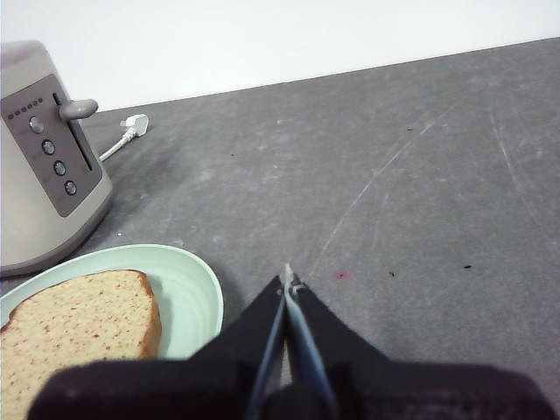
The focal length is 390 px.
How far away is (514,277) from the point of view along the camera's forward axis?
26.1 cm

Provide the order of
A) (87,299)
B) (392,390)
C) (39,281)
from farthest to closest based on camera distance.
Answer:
(39,281) > (87,299) > (392,390)

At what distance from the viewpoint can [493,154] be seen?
391mm

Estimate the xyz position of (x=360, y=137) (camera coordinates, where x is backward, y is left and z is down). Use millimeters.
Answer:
(-482, -90, -87)

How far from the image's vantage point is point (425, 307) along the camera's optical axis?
0.255 metres

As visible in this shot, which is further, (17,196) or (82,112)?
(82,112)

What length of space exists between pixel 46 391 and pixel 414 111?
52.5 centimetres

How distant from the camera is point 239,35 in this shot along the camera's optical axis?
28.43 inches

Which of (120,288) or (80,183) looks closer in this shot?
(120,288)

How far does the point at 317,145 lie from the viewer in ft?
1.606

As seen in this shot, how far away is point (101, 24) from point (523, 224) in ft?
2.538

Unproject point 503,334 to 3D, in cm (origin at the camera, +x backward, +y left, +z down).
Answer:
(-22.9, -12.5, 7.3)

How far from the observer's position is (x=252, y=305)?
0.104 meters

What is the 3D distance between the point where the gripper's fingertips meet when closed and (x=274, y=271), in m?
0.184

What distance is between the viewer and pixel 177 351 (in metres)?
0.263

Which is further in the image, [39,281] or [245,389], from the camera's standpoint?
[39,281]

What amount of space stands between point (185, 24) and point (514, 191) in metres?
0.631

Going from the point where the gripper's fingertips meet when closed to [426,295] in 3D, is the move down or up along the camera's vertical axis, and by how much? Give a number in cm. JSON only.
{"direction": "down", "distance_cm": 3.2}

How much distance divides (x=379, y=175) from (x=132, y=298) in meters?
0.254

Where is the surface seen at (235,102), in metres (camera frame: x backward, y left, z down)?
(-0.710, 0.092, -0.191)

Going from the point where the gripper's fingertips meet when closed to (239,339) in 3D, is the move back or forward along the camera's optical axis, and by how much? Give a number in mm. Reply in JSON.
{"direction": "back", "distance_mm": 47}

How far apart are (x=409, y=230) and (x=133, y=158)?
426mm

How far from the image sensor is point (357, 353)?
82 millimetres

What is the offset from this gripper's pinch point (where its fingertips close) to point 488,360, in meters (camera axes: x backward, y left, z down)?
(-0.084, -0.111, 0.057)

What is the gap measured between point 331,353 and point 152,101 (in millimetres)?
828

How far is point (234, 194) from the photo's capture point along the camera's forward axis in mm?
434

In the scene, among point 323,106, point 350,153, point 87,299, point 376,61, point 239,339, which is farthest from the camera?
point 376,61
